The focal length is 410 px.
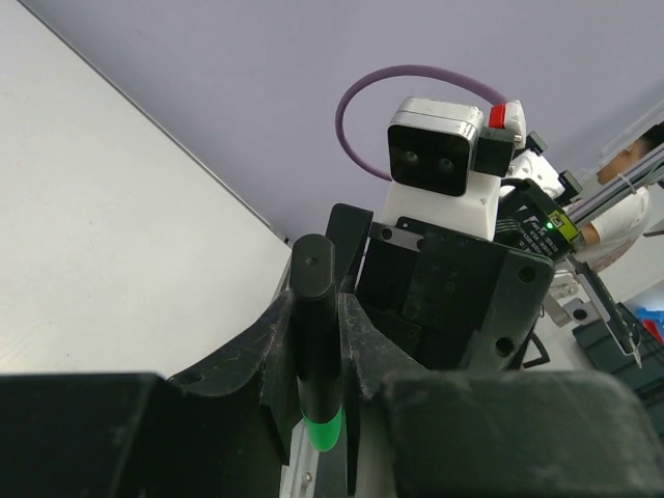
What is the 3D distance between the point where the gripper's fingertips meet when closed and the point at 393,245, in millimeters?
85

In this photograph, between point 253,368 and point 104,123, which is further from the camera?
point 104,123

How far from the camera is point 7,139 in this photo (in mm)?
435

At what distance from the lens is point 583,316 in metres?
0.799

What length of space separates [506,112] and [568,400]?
0.195 meters

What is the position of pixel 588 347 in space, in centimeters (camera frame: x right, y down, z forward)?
(144.9, 52.6, 229.6)

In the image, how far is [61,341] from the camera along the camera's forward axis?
0.344m

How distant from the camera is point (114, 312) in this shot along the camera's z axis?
400 mm

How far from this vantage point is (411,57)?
66.7 centimetres

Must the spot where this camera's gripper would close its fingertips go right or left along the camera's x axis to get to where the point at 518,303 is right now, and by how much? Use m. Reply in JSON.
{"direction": "right", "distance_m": 0.086}

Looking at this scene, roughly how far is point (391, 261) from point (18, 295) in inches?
12.74

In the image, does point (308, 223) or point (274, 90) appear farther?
point (308, 223)

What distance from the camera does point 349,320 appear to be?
0.363 ft

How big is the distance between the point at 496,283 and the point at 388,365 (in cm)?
12.3

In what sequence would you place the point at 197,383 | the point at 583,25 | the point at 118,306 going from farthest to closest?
the point at 583,25 → the point at 118,306 → the point at 197,383

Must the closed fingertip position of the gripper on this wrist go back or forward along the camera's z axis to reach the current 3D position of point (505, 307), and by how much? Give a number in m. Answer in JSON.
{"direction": "forward", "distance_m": 0.030}

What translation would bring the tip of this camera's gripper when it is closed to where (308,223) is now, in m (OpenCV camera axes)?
(-0.047, -0.079, 0.667)

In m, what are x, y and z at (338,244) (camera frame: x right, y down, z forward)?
(0.002, -0.005, 0.211)

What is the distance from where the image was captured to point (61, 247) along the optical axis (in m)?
0.401

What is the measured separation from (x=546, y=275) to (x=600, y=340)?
256.9cm

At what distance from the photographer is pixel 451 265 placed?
20.4 centimetres

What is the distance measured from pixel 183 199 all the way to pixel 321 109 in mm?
289

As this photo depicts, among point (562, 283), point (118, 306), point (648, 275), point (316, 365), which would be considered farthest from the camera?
point (648, 275)

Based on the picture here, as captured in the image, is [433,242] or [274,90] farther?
[274,90]

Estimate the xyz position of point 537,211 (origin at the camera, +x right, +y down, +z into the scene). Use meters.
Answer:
(0.127, -0.027, 0.252)

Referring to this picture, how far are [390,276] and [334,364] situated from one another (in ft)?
0.357

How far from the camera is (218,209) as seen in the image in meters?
0.669
